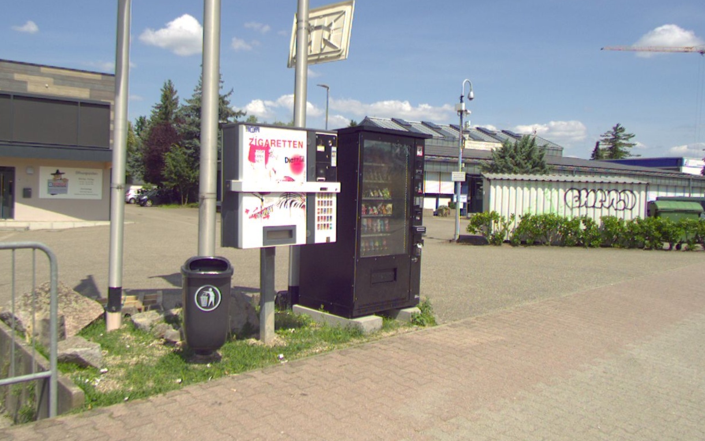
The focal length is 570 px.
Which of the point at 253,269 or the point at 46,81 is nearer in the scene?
the point at 253,269

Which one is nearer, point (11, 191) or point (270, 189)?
point (270, 189)

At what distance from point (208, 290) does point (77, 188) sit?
73.1 ft

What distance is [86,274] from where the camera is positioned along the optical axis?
10468 mm

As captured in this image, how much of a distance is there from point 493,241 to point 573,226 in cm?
232

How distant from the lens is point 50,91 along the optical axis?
2620cm

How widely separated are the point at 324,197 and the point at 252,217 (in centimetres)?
88

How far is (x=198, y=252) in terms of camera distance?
172 inches

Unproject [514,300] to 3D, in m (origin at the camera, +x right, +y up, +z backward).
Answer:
(2.06, -0.99, -7.71)

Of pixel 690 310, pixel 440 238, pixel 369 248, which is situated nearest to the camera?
pixel 369 248

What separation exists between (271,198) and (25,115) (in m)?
25.8

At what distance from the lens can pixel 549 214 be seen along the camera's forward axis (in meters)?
19.4

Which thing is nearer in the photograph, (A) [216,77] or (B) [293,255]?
(A) [216,77]

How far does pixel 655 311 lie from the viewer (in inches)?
301

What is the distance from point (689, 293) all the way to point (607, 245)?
30.0 ft

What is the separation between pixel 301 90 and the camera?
6.47m

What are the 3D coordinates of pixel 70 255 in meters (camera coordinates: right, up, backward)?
(-7.16, -0.87, -13.90)

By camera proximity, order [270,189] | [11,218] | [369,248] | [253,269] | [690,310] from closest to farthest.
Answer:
1. [270,189]
2. [369,248]
3. [690,310]
4. [253,269]
5. [11,218]

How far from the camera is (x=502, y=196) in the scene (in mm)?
18890

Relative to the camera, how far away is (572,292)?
8560mm

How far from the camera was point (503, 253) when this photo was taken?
15.0m

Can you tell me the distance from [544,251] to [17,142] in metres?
22.5

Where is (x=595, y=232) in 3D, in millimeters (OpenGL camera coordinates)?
(7255, -345, -18330)
